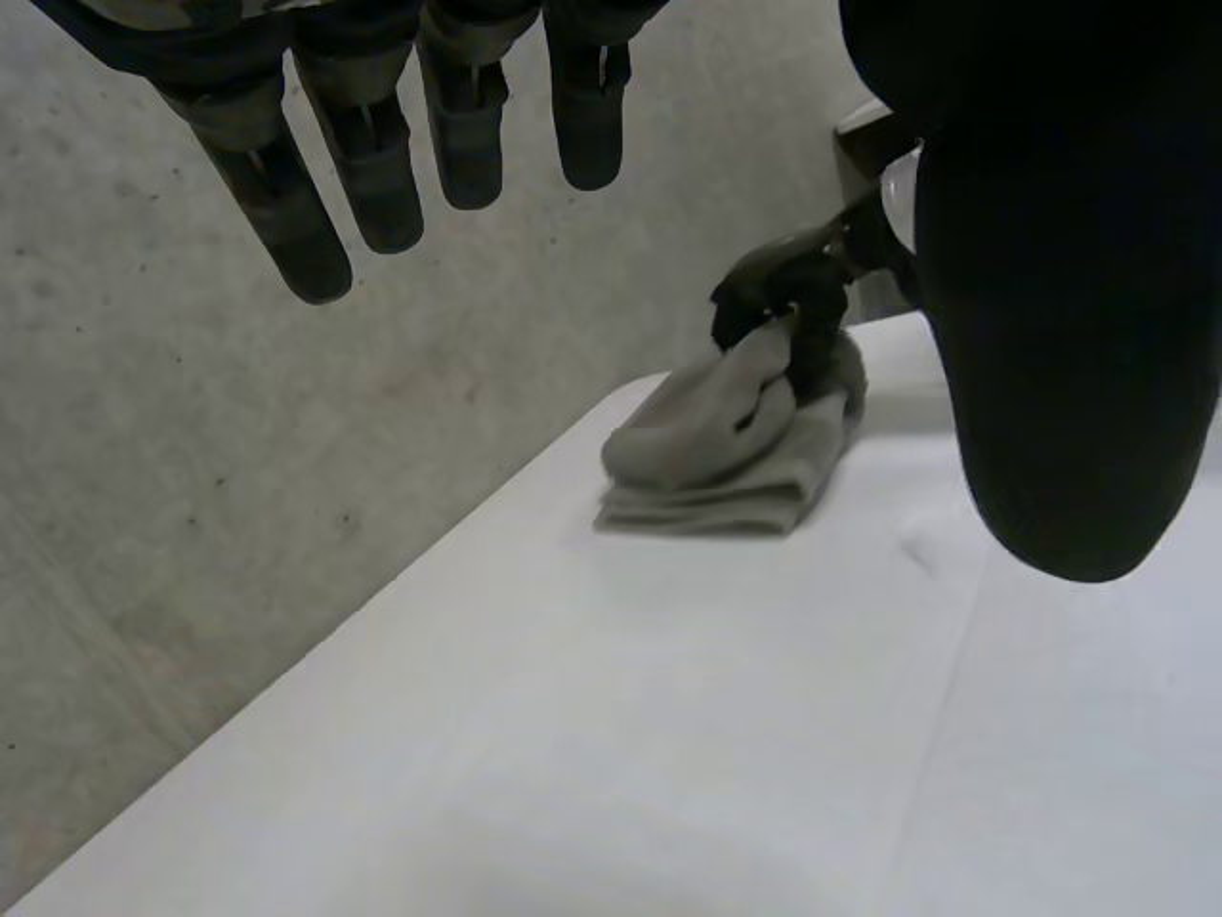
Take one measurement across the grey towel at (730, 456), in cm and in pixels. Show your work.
Actual size ≈ 11.6 cm
Endpoints: (730, 371), (730, 533)
Apparent size = 533 − 371 = 162 px
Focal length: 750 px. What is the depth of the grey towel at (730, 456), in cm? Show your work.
Distance = focal length × actual size / apparent size = 750 × 11.6 / 162 = 53.7 cm
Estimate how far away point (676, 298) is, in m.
1.134
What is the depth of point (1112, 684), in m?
0.286
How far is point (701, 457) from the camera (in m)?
0.535
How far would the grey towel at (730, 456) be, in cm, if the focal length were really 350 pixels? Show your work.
Distance = focal length × actual size / apparent size = 350 × 11.6 / 162 = 25.1 cm
